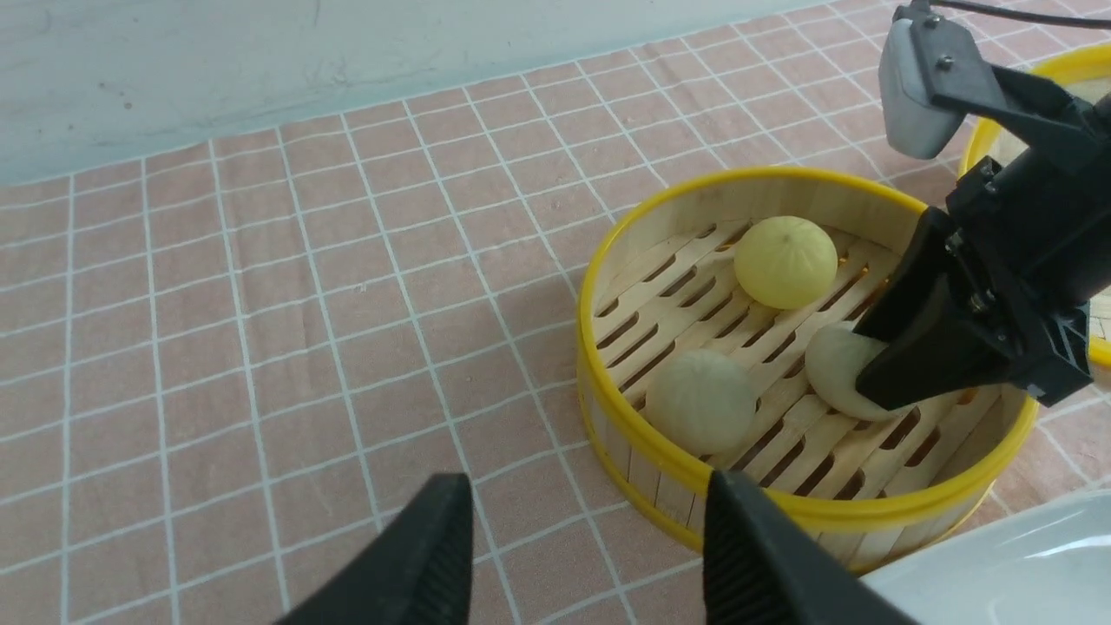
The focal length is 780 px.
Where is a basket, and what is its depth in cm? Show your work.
Location: (892, 478)
Endpoints: (679, 185), (889, 559)
Size in pixels = √((889 − 679)² + (559 − 185)²) = 429 px
Actual size ≈ 22.6 cm
Distance from the camera = focal length × actual size / size in pixels = 780 × 22.6 / 429 = 41.1 cm
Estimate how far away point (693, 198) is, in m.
0.46
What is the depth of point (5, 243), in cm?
51.7
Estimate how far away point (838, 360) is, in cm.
39.2
